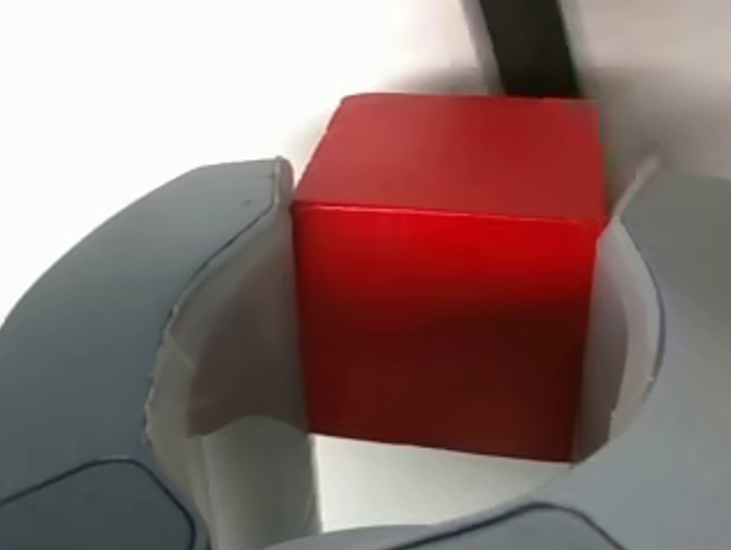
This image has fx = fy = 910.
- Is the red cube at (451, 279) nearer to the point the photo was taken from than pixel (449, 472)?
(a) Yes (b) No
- (a)
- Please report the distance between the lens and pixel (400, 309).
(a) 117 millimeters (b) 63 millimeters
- (a)
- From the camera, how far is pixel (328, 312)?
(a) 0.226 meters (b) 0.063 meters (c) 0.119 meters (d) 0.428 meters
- (c)
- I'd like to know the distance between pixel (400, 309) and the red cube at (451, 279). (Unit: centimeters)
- 0.8 centimeters.
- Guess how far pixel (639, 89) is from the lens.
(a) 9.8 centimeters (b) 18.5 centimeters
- (b)
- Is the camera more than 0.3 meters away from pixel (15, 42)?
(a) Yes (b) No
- (b)
